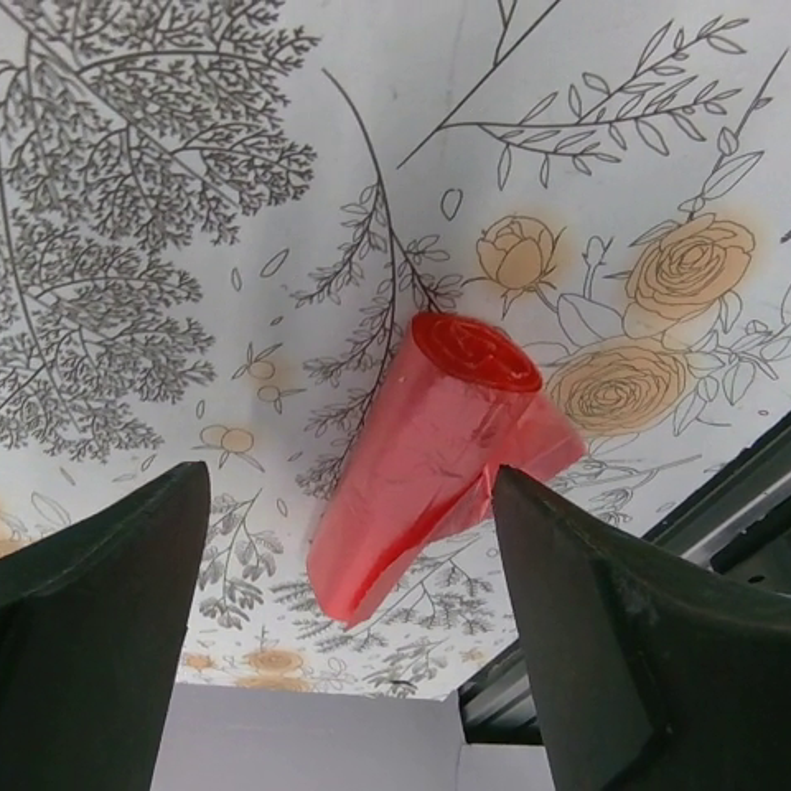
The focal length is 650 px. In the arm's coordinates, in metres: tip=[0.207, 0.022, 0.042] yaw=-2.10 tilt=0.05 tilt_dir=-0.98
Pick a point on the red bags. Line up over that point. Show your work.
Red bags: at (421, 462)
Going straight down, the gripper lands at: (350, 387)
Error right in the picture ~ 0.017 m
Error up in the picture ~ -0.003 m
Picture right, in the arm's axes = (cos(yaw), sin(yaw)) = (cos(-2.10), sin(-2.10)) = (-0.505, -0.863)
Picture up, in the arm's axes = (-sin(yaw), cos(yaw)) = (0.863, -0.505)
Move = error right * picture right + error up * picture up = 0.017 * (-0.505, -0.863) + (-0.003) * (0.863, -0.505) = (-0.011, -0.013) m
Target = tip + move = (0.207, 0.022) + (-0.011, -0.013) = (0.196, 0.009) m
Length of the move = sqrt((-0.011)**2 + (-0.013)**2) = 0.017 m
Lined up before the move (within 0.02 m)? 0.017 < 0.02, so yes
